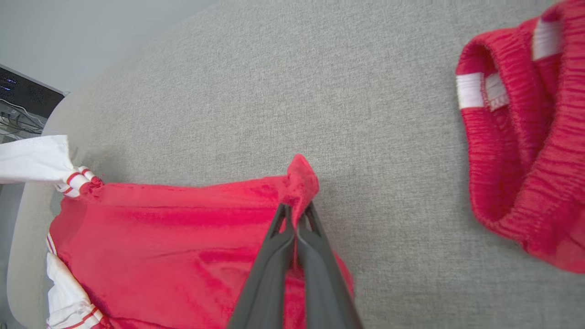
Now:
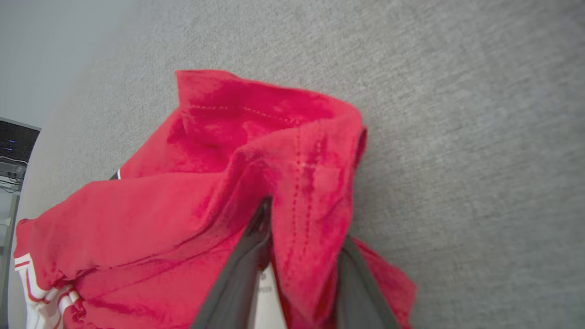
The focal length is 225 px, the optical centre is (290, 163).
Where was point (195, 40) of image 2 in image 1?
[239, 143]
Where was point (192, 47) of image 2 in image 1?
[236, 147]
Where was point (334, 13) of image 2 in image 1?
[355, 204]
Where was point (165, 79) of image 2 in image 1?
[207, 162]
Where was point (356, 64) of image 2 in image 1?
[361, 254]
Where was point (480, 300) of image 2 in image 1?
out of view
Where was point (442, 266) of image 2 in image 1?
out of view
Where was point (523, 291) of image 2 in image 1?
out of view
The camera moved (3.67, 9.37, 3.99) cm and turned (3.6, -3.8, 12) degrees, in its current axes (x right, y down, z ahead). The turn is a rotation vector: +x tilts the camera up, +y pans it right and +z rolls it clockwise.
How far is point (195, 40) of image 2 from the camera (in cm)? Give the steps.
Match in image 1: (239, 143)
Lens distortion: small
Corrected for the turn = (239, 143) rotated by (-3.6, 3.8, -12) degrees = (253, 167)
Parallax in y = 167 - 40 = 127 px
Pixels from centre = 167 - 163 = 4 px
Depth = (focal length * move down - pixels from centre * move ahead) / parallax = (225 * 9.37 - 4 * 3.99) / 127 = (2108.25 - 15.96) / 127 = 2092.29 / 127 = 16.5 cm
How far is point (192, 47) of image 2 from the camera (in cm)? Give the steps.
Match in image 1: (236, 147)
Lens distortion: small
Corrected for the turn = (236, 147) rotated by (-3.6, 3.8, -12) degrees = (251, 171)
Parallax in y = 171 - 47 = 124 px
Pixels from centre = 171 - 163 = 8 px
Depth = (focal length * move down - pixels from centre * move ahead) / parallax = (225 * 9.37 - 8 * 3.99) / 124 = (2108.25 - 31.92) / 124 = 2076.33 / 124 = 16.7 cm
